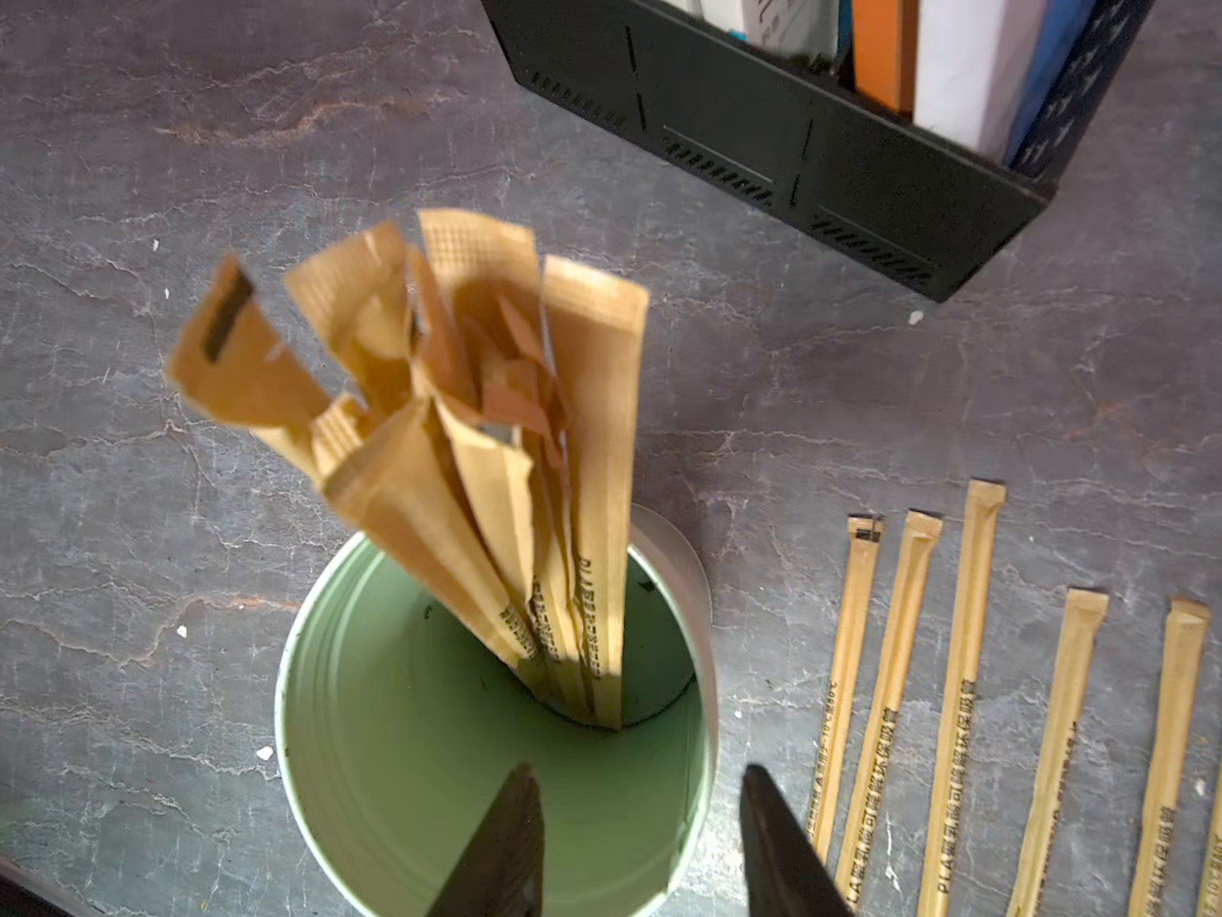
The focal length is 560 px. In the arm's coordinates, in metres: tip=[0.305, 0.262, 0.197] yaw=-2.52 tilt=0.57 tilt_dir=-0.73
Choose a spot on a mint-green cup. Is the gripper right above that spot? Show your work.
Mint-green cup: at (369, 690)
Spot straight below the gripper: (699, 634)
Offset right in the image ≈ -0.090 m
Offset up in the image ≈ 0.002 m
Image right, in the arm's axes = (cos(yaw), sin(yaw)) = (cos(-2.52), sin(-2.52)) = (-0.813, -0.582)
Image up, in the arm's axes = (-sin(yaw), cos(yaw)) = (0.582, -0.813)
Move = offset right * image right + offset up * image up = -0.090 * (-0.813, -0.582) + 0.002 * (0.582, -0.813) = (0.074, 0.051) m
New position = tip + move = (0.305, 0.262) + (0.074, 0.051) = (0.379, 0.313) m
Length of the move = sqrt(0.074^2 + 0.051^2) = 0.090 m
Lined up (within 0.02 m)? 0.090 >= 0.02, so no
